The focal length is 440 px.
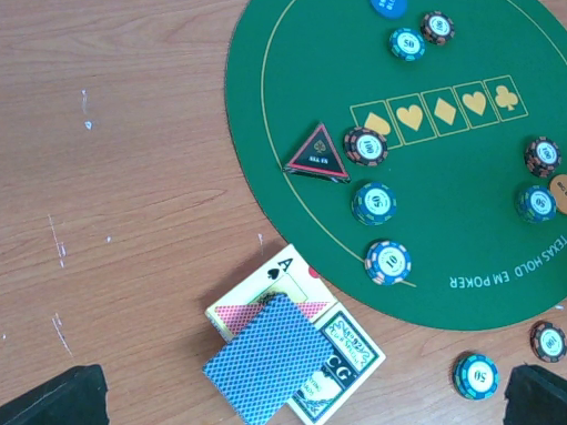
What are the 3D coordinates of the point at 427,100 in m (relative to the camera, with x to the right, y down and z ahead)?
(0.162, -0.125, 0.485)

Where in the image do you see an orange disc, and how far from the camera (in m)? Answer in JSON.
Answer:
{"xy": [566, 194], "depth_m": 0.483}

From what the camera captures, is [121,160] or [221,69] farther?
[221,69]

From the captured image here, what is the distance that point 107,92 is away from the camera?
41.1cm

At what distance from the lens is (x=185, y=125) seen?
417 millimetres

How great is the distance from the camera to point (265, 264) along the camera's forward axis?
37.2 centimetres

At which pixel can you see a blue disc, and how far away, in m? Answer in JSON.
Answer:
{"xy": [388, 0], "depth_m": 0.510}

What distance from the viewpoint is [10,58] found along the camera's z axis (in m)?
0.402

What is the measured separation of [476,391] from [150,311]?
303 mm

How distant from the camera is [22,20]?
41.6 cm

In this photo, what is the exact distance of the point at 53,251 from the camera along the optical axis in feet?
1.179

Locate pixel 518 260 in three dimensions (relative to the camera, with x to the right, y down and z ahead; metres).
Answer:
(0.251, 0.051, 0.448)

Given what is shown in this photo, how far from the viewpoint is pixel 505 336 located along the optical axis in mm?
420

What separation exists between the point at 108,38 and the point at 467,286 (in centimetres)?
42.7

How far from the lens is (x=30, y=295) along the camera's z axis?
346mm

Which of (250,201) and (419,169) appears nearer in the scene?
(250,201)

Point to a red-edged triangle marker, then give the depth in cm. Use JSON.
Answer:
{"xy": [317, 153], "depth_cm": 42.4}

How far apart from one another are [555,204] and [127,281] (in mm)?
442

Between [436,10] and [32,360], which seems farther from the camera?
[436,10]

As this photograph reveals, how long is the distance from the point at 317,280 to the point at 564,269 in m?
0.290

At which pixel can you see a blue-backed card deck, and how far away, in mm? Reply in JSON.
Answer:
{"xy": [269, 357], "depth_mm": 332}
